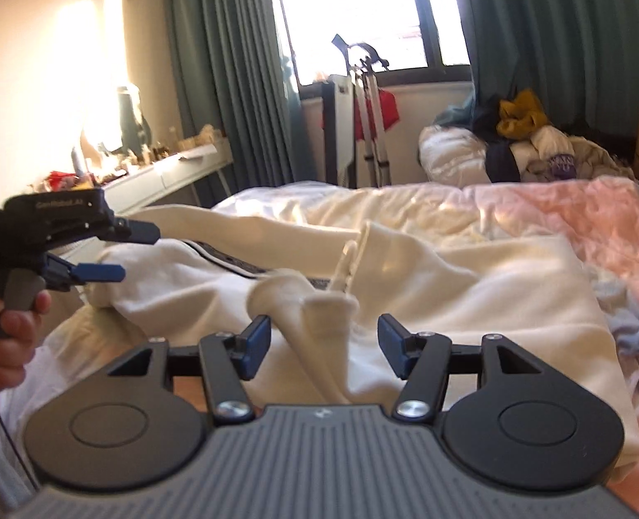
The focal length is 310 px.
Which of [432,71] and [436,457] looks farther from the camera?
[432,71]

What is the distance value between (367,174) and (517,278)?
1375 mm

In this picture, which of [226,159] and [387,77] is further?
[226,159]

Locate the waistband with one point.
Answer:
(314, 322)

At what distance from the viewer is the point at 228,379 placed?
0.229 ft

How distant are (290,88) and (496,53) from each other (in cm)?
113.7

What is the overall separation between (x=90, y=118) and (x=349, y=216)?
1.65 m

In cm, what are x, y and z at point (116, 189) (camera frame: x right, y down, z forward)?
(-87.8, -29.2, 109.7)

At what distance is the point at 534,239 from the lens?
0.29 meters

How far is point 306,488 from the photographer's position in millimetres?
39

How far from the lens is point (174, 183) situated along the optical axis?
1425mm

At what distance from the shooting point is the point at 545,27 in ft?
2.85

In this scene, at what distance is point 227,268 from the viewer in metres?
0.40

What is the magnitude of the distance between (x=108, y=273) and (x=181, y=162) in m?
1.40

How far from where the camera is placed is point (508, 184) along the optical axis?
486 millimetres

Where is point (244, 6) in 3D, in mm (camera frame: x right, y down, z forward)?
(-463, -1518, 1356)

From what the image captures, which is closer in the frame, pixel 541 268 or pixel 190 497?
pixel 190 497

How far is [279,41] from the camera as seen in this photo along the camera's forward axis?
1.43 meters
